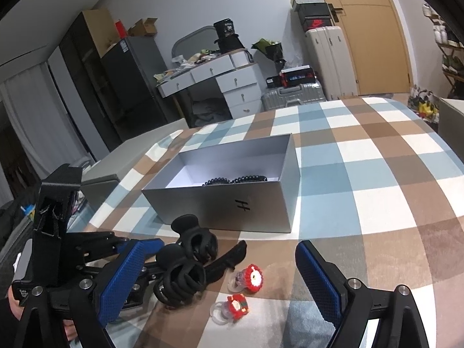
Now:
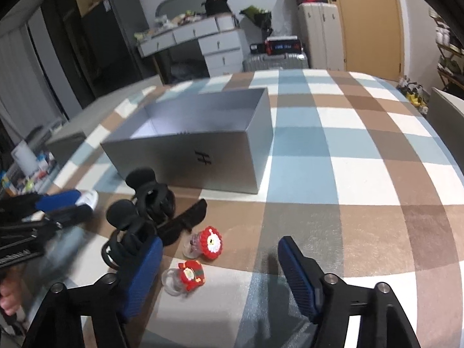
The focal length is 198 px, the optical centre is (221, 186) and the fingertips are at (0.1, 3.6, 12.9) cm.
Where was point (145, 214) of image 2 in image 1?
[192, 256]
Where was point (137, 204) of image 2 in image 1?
[183, 246]
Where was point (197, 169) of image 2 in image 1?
[236, 214]
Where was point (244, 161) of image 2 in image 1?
[278, 205]
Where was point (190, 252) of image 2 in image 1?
[235, 287]
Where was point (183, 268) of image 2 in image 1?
[232, 300]
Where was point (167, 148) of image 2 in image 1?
[207, 197]
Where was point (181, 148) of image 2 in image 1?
[220, 197]
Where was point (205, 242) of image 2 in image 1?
[249, 277]
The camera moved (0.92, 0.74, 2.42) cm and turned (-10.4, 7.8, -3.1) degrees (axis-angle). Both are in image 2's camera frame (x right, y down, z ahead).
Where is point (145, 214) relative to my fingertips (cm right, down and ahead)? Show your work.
Same point in image 1: (192, 256)
Lens distortion: too large to triangulate
Estimated depth ≈ 15.6 cm
Right of the camera ≈ -6.3 cm
Down from the camera ≈ 2.4 cm
From the fingertips = (right, down, depth) - fingertips = (-6.3, 2.4, 15.6) - (0.1, 3.6, 12.9) = (-6.4, -1.2, 2.7) cm
Would closing now pinch that exact spot? no
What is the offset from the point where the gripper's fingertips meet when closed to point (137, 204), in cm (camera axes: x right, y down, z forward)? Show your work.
Same point in image 1: (183, 246)
Lens distortion: too large to triangulate
Estimated depth ≈ 15.9 cm
Right of the camera ≈ -7.2 cm
Down from the camera ≈ 1.5 cm
From the fingertips = (right, down, depth) - fingertips = (-7.2, 1.5, 15.9) - (0.1, 3.6, 12.9) = (-7.3, -2.1, 3.0) cm
Would closing now pinch that exact spot? no
